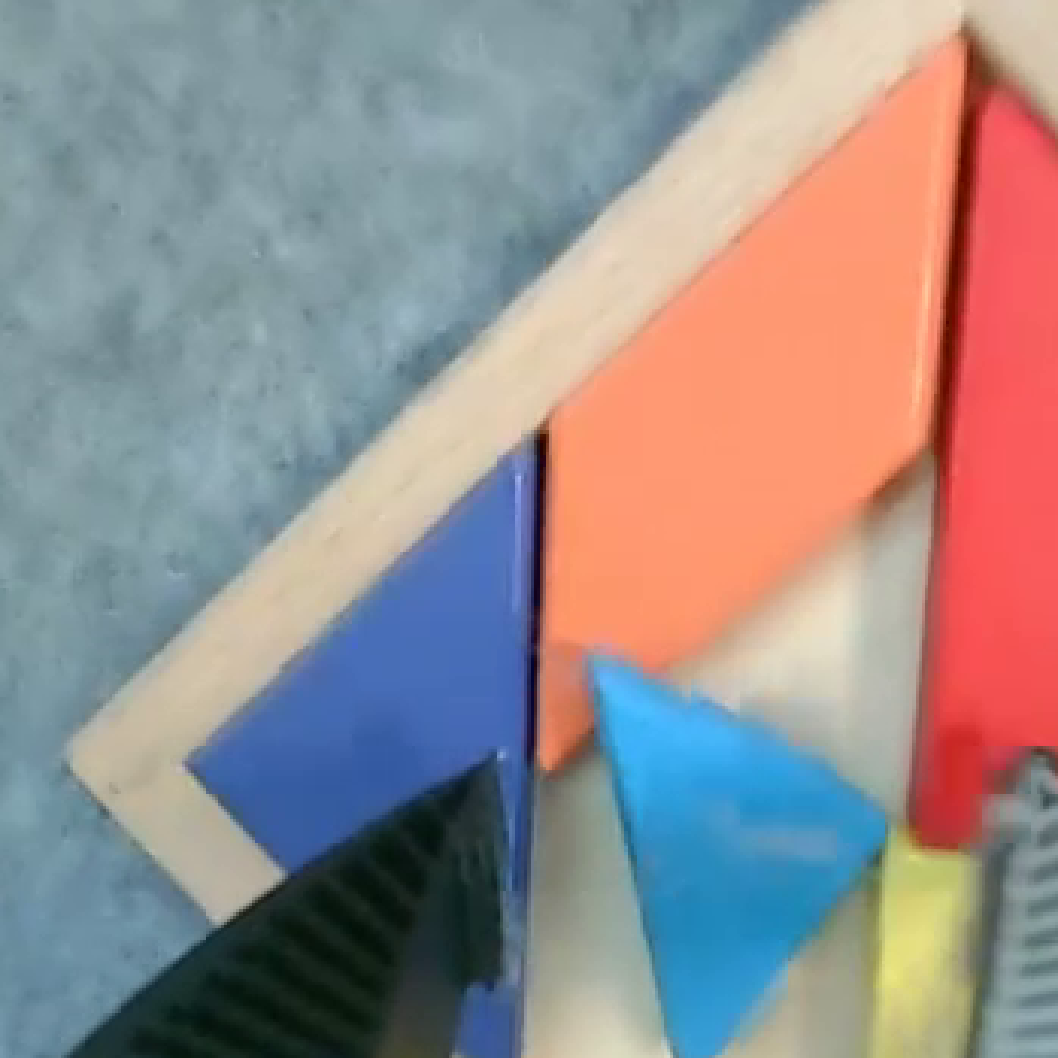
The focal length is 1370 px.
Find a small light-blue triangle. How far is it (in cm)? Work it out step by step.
Pixel: (750, 841)
Opposite edges: (636, 871), (884, 815)
Span in pixels = sqrt((884 - 636)^2 + (871 - 815)^2) = 254 px
Actual span: about 2.5 cm
Distance = focal length * actual span / span in pixels = 1370 * 2.5 / 254 = 13.5 cm
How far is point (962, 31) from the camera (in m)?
0.118
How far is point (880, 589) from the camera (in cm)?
13.4
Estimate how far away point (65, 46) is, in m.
0.138
